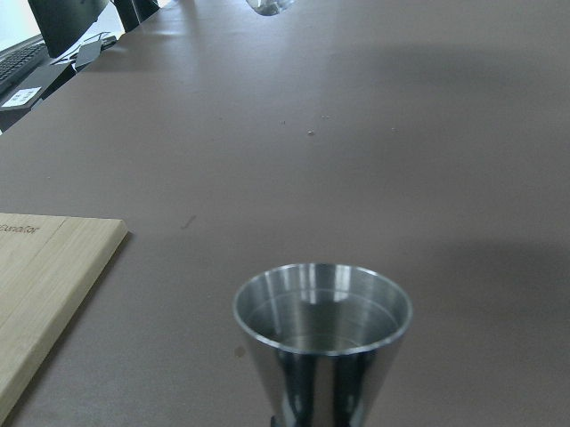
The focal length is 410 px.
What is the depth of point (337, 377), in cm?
9.8
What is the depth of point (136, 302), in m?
0.357
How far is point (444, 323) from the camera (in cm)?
31.1
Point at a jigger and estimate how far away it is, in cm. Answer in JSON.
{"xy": [323, 325], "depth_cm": 13.8}
